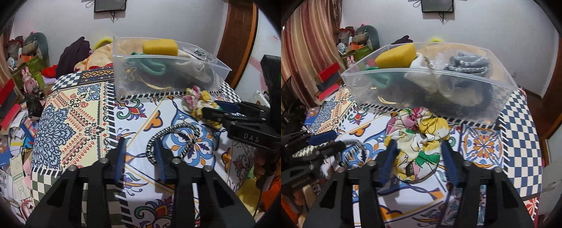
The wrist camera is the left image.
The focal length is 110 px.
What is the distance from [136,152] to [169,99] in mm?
110

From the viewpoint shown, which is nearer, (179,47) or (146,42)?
(146,42)

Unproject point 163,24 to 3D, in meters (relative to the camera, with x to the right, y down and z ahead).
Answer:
(0.336, -1.301, 1.146)

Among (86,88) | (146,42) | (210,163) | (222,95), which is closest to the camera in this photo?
(210,163)

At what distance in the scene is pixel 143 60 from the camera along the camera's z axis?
130 millimetres

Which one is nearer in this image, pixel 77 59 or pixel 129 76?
pixel 129 76

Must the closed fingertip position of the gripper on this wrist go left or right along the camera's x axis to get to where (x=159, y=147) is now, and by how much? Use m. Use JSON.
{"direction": "right", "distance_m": 0.018}

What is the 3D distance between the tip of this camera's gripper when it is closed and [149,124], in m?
0.030

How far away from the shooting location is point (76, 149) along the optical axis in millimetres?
115

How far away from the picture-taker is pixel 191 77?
0.173 meters

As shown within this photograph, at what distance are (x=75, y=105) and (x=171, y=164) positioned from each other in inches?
6.72

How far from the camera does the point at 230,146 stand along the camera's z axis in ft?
0.409

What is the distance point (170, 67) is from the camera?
148 mm

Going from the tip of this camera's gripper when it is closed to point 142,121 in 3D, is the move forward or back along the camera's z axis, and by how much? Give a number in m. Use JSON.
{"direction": "forward", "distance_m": 0.021}

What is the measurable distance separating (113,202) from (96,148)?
0.223 feet

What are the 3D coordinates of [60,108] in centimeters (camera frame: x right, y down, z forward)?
(-14.6, -1.0, 15.7)

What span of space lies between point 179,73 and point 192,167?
143 millimetres

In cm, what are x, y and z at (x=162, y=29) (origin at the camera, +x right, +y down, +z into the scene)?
(32.8, -123.6, 121.8)

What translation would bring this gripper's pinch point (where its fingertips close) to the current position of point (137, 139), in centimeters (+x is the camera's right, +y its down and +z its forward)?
(-0.4, -0.1, 0.1)

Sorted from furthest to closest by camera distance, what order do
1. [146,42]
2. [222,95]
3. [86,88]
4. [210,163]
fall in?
[222,95] > [86,88] > [146,42] > [210,163]

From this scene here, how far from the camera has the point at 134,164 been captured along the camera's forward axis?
11.1 centimetres

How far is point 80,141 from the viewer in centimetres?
12.3

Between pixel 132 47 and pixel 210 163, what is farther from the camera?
pixel 132 47

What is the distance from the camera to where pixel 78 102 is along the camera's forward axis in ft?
0.553

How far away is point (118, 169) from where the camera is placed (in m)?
0.078

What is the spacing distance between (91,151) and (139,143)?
0.199 feet

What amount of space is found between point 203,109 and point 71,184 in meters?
0.178
